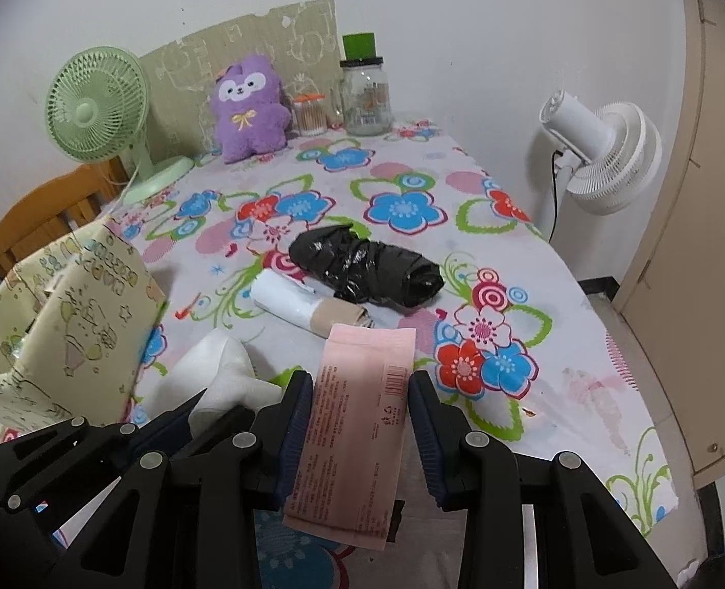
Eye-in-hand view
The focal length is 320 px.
Which is at a greater distance from the camera, the pink packet near (357, 411) or the purple plush toy near (250, 107)? the purple plush toy
Which is at a greater distance from the camera, the point at (357, 447) or the white fan near (603, 156)? the white fan near (603, 156)
Which is at a greater distance from the camera, the point at (206, 144) or the point at (261, 145)? the point at (206, 144)
Which is at a greater distance from the camera, the point at (106, 302) or the point at (241, 229)? the point at (241, 229)
Which is at a greater distance from the camera, the point at (190, 408) or the point at (542, 70)? the point at (542, 70)
Roughly how far is the purple plush toy near (250, 107) from the pink packet near (357, 411) in the actual scene, in inches? No need to be exact. Say it as you would aloud. twenty-one inches
